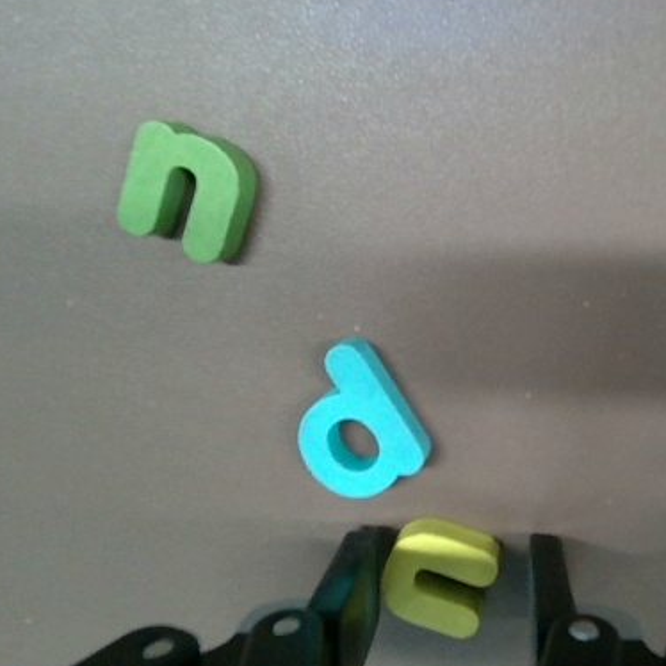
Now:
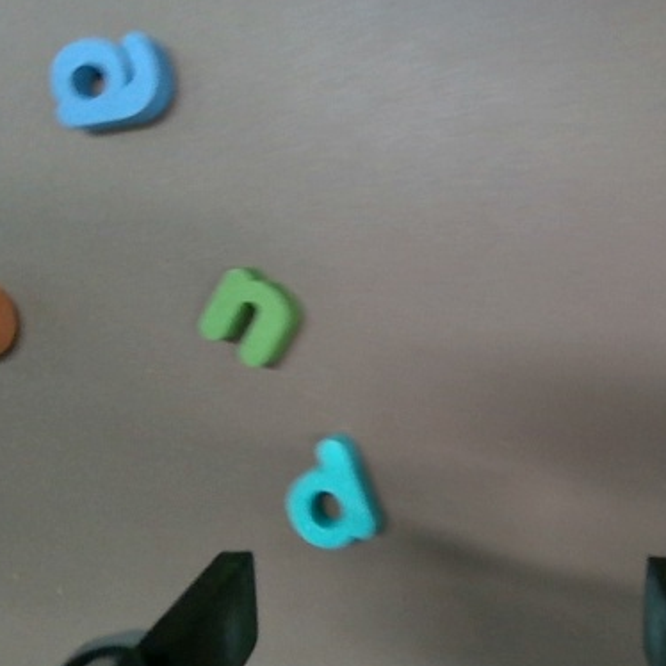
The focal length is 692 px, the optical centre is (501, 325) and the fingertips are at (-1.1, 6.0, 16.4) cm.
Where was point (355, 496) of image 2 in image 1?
[390, 418]
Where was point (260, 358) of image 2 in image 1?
[215, 249]
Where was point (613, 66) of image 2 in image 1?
out of view
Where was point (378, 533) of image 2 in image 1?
[428, 463]
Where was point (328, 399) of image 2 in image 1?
[323, 295]
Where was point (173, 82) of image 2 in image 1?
out of view
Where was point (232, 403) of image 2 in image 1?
[192, 323]
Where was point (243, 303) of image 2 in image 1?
[172, 169]
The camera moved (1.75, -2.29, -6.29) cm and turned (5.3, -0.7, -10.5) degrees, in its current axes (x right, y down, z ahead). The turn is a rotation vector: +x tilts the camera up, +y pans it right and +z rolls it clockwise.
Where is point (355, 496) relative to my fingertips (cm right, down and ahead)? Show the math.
Same point in image 1: (390, 418)
Lens distortion: small
Corrected for the turn = (390, 418) rotated by (-5.3, 0.7, 10.5) degrees = (376, 462)
Disparity in y = 462 - 496 = -34 px
Pixels from centre = 462 - 325 = 137 px
Depth = (focal length × move down - pixels from centre × move ahead) / disparity = (692 × (-2.29) - 137 × (-6.29)) / (-34) = (-1584.68 - (-861.73)) / (-34) = -722.95 / (-34) = 21.3 cm
Right of the camera = (x - centre x) × depth / focal length = (355 - 501) × 21.3 / 692 = -4.5 cm
Down from the camera = (y - centre y) × depth / focal length = (496 - 325) × 21.3 / 692 = 5.3 cm
Offset = (right, down, depth) - fingertips = (-4.5, 5.3, 21.3) - (-1.1, 6.0, 16.4) = (-3.4, -0.7, 4.9) cm
Between the fingers? no
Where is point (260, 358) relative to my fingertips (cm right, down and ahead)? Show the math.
Same point in image 1: (215, 249)
Lens distortion: small
Corrected for the turn = (215, 249) rotated by (-5.3, 0.7, 10.5) degrees = (240, 264)
Disparity in y = 264 - 358 = -94 px
Pixels from centre = 264 - 325 = -61 px
Depth = (focal length × move down - pixels from centre × move ahead) / disparity = (692 × (-2.29) - (-61) × (-6.29)) / (-94) = (-1584.68 - 383.69) / (-94) = -1968.37 / (-94) = 20.9 cm
Right of the camera = (x - centre x) × depth / focal length = (260 - 501) × 20.9 / 692 = -7.3 cm
Down from the camera = (y - centre y) × depth / focal length = (358 - 325) × 20.9 / 692 = 1.0 cm
Offset = (right, down, depth) - fingertips = (-7.3, 1.0, 20.9) - (-1.1, 6.0, 16.4) = (-6.2, -5.0, 4.5) cm
Between the fingers? no
